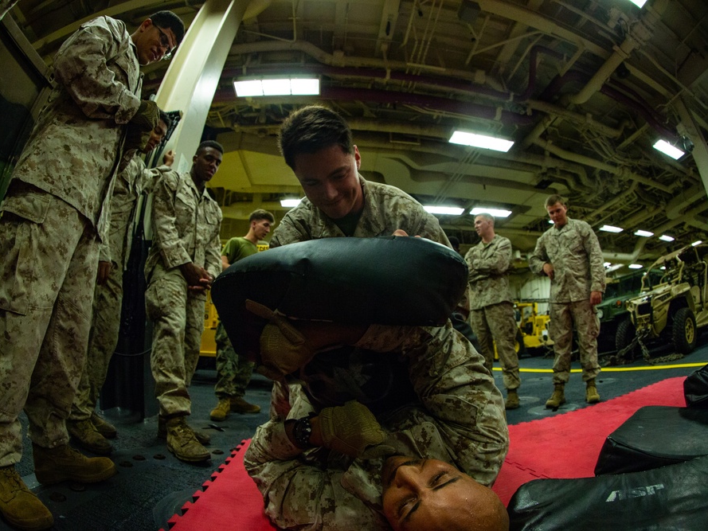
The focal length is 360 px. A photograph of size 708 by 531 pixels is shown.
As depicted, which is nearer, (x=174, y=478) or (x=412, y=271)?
(x=412, y=271)

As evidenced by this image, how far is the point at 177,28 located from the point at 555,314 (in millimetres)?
3748

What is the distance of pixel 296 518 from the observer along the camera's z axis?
1.00 metres

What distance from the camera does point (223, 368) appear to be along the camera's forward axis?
302 cm

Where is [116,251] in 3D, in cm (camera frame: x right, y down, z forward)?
(-148, -9, 224)

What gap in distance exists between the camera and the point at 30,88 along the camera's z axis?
2.29 meters

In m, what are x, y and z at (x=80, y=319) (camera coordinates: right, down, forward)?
(-1.04, 0.21, 1.37)

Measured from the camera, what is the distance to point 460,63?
6.00m

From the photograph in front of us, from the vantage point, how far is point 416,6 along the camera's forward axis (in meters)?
4.74

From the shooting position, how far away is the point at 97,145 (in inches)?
54.7

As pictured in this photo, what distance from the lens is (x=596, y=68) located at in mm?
6057

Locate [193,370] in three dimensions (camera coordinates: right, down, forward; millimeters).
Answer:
(-1126, 735, 2524)

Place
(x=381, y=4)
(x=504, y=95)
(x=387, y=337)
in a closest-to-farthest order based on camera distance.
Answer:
(x=387, y=337), (x=381, y=4), (x=504, y=95)

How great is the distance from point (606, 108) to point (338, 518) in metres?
8.71

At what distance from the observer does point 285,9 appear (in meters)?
5.14

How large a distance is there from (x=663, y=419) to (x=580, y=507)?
3.21 feet

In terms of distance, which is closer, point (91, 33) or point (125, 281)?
point (91, 33)

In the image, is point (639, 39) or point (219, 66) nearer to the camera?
point (219, 66)

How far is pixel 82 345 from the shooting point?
1373 mm

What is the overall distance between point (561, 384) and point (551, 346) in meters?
6.89

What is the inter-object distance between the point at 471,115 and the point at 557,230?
3.33m

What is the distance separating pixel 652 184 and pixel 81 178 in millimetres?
11526

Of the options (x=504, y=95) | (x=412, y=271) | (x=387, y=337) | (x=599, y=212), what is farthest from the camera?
(x=599, y=212)
